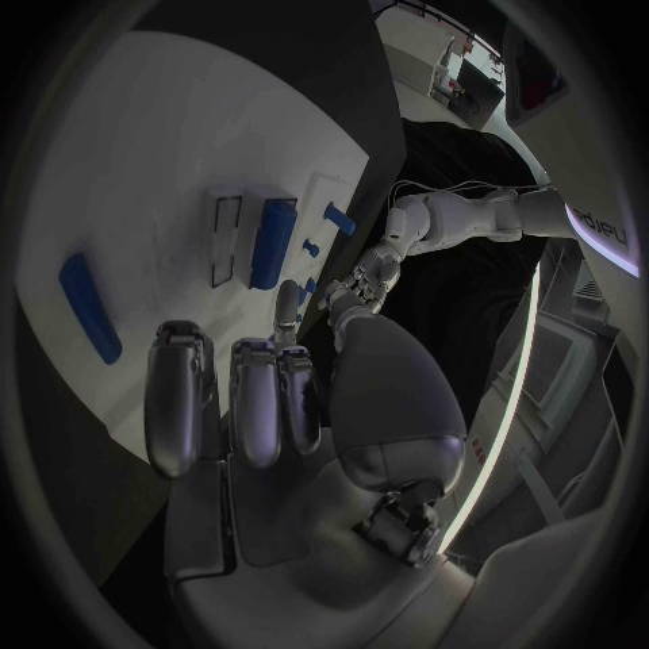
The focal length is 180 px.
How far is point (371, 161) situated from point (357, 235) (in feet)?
0.798

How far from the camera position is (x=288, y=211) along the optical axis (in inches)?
5.01

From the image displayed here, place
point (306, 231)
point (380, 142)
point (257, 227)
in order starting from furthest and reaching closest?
1. point (380, 142)
2. point (306, 231)
3. point (257, 227)

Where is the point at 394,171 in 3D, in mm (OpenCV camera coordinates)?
(234, -384, 470)

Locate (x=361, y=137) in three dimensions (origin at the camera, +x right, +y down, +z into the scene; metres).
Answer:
(0.059, -0.209, 0.201)

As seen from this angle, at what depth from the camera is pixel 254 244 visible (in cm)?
13.2

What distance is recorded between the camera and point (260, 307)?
0.231 m

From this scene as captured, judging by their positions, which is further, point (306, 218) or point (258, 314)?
point (258, 314)

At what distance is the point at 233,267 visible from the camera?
0.422 feet

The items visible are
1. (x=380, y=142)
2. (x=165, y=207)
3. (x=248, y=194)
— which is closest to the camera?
(x=165, y=207)

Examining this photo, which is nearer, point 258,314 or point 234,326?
point 234,326

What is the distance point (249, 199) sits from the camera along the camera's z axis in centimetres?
10.3

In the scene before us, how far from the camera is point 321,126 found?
0.131 meters

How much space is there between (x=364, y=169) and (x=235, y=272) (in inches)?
10.95

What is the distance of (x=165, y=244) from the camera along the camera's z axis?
7.9 centimetres

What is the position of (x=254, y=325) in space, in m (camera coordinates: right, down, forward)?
(-0.088, 0.002, 0.240)

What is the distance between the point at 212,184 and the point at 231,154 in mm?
19

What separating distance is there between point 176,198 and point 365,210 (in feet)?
1.522

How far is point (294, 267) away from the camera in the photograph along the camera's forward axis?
0.798 ft

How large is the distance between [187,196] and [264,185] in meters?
0.063

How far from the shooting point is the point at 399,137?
330 mm

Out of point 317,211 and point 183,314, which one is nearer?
point 183,314

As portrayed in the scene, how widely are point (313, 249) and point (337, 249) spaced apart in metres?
0.208
